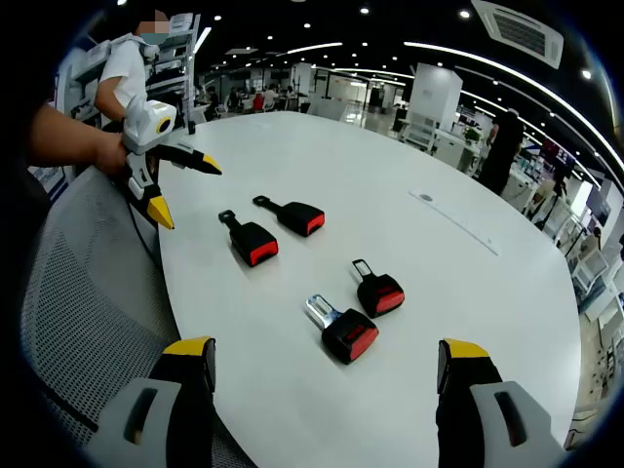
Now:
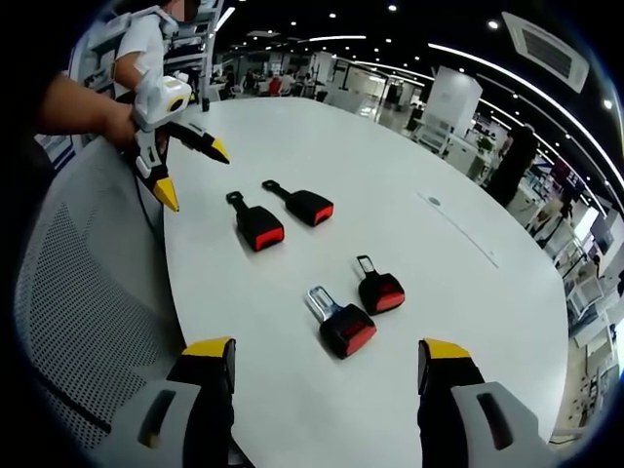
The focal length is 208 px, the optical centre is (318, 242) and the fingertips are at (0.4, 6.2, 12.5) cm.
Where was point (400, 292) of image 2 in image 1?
[399, 292]
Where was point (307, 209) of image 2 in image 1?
[299, 220]
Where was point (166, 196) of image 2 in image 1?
[160, 214]
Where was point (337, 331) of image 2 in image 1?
[339, 337]
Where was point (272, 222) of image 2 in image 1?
[265, 237]
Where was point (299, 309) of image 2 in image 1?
[299, 319]
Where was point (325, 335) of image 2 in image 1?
[327, 342]
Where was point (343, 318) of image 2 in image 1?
[344, 323]
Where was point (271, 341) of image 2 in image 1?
[274, 351]
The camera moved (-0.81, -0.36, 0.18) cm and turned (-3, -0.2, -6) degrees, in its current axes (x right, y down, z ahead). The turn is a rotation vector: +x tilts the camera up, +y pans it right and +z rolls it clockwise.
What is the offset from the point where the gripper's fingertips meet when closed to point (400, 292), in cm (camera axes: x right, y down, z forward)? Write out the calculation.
Match in image 1: (399, 292)
Lens distortion: small
With the camera's turn undone = (399, 292) rotated by (3, 0.2, 6) degrees = (394, 289)
Parallax in x = 394 - 400 = -6 px, too small to triangulate
Depth ~ 25.2 cm
Right of the camera ~ 10.7 cm
Down from the camera ~ 6.6 cm
Offset = (right, down, depth) - fingertips = (10.7, 6.6, 25.2) - (0.4, 6.2, 12.5) = (10.3, 0.4, 12.7) cm
Would closing now pinch that exact spot? no
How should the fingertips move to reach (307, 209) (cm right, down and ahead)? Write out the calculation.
Match in image 1: (299, 220)
Lens distortion: small
With the camera's turn undone = (299, 220) rotated by (3, 0.2, 6) degrees = (303, 207)
Parallax in x = 303 - 307 = -4 px, too small to triangulate
Depth ~ 32.9 cm
Right of the camera ~ -1.7 cm
Down from the camera ~ -5.4 cm
Offset = (right, down, depth) - fingertips = (-1.7, -5.4, 32.9) - (0.4, 6.2, 12.5) = (-2.1, -11.6, 20.4) cm
Would closing now pinch that exact spot? no
